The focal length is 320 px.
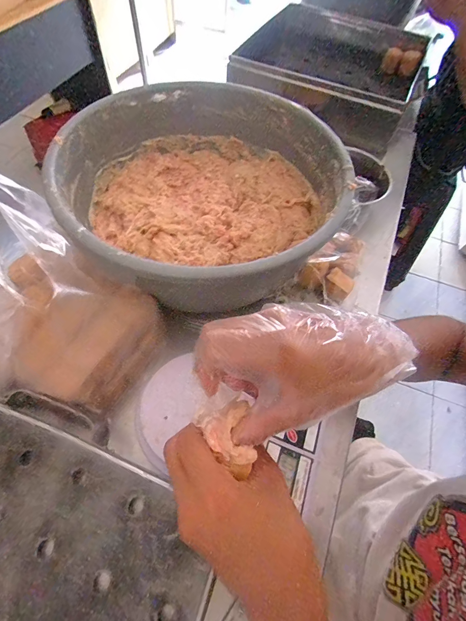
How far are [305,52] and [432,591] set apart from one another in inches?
45.35

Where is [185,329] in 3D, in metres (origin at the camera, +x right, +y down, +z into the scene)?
(-0.065, 0.026, 0.437)

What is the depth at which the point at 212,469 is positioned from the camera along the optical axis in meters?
0.215

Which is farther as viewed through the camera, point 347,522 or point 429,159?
point 429,159

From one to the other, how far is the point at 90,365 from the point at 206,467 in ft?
0.593

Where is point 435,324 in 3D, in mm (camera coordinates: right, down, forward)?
(246, 18, 387)

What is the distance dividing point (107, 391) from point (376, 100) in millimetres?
720

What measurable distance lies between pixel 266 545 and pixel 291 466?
5.80 inches

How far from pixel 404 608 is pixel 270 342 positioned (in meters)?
0.337

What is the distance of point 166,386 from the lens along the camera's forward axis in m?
0.371

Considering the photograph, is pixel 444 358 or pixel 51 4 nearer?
pixel 444 358

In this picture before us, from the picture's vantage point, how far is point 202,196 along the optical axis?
49.7 cm

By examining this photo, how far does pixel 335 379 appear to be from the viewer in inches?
8.35

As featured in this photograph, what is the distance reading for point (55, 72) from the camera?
1356mm

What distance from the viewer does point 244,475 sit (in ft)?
0.715

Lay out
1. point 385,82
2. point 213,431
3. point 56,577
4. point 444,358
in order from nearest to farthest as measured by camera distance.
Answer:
point 213,431
point 56,577
point 444,358
point 385,82

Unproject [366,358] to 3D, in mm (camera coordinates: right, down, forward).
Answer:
(91, 33, 218)

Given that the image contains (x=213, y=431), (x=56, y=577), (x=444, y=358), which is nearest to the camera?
(x=213, y=431)

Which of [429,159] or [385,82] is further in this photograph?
[429,159]

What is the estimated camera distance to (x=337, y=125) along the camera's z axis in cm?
78.8

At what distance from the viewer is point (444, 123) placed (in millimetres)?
850

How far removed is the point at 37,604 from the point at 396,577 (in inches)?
13.90

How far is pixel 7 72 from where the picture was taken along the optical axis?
1226 mm
